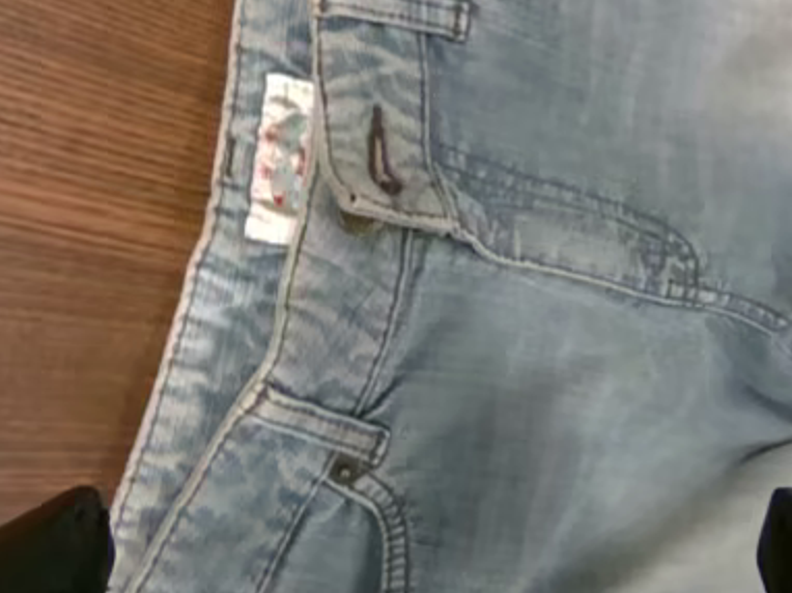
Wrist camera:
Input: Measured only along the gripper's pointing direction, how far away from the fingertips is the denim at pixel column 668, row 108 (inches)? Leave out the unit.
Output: 9.0
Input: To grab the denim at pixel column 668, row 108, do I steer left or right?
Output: right
